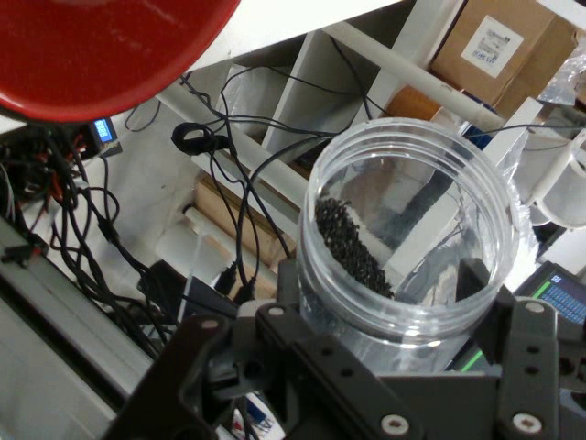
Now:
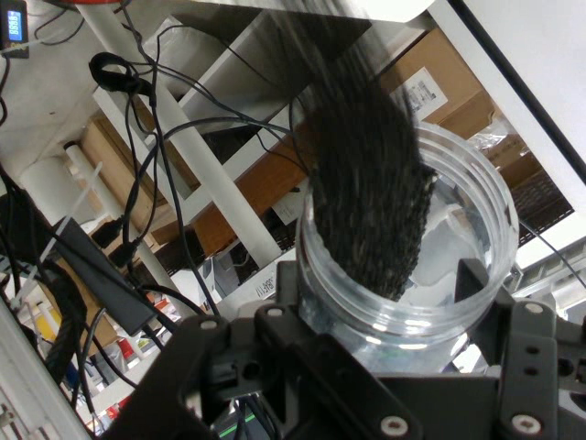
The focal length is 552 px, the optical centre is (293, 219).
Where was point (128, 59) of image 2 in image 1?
[202, 121]
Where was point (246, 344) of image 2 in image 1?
moved
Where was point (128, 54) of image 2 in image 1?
[202, 117]
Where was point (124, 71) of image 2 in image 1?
[201, 134]
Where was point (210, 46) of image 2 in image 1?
[275, 78]
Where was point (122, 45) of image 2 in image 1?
[195, 110]
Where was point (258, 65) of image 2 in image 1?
[324, 77]
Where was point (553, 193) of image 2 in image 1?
out of view
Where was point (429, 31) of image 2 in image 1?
out of view
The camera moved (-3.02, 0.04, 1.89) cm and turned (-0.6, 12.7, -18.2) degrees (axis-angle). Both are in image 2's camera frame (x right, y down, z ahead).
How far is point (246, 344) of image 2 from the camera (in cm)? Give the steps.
Same point in image 1: it moved, so can't triangulate
Estimated depth ≈ 14.0 cm
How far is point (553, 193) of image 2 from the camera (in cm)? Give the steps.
Same point in image 1: out of view, so can't triangulate
Estimated depth ≈ 170.8 cm
